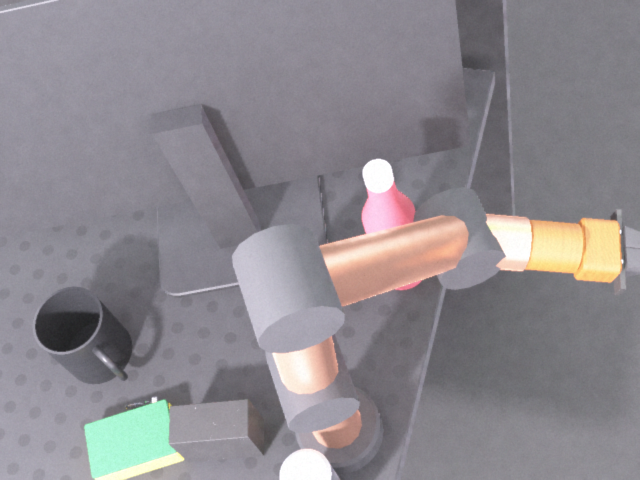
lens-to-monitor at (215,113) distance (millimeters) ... 1126
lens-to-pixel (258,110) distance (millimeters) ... 1130
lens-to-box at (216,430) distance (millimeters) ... 1153
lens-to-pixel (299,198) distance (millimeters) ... 1348
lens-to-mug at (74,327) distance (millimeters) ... 1313
